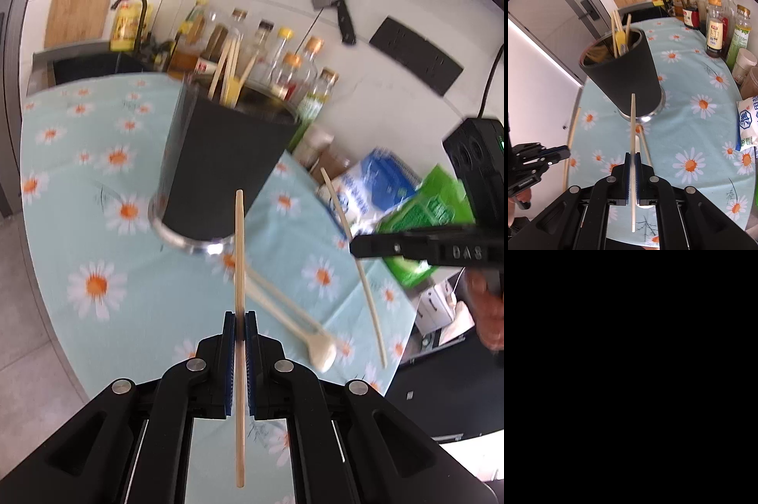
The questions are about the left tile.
**How far away does the green package at pixel (x=429, y=217) sit from the point where this was shot?**
337 millimeters

**Which of these is closer to the viewer: the black utensil holder at pixel (x=229, y=166) or point (x=276, y=371)?**
Point (x=276, y=371)

**Is the camera closer to the pale spoon at pixel (x=321, y=353) than to the salt bag at pixel (x=376, y=185)? Yes or no?**
Yes

**Would you say the tan wooden chopstick at pixel (x=239, y=271) or the daisy-print tablecloth at pixel (x=85, y=217) is farther from the camera?**
The daisy-print tablecloth

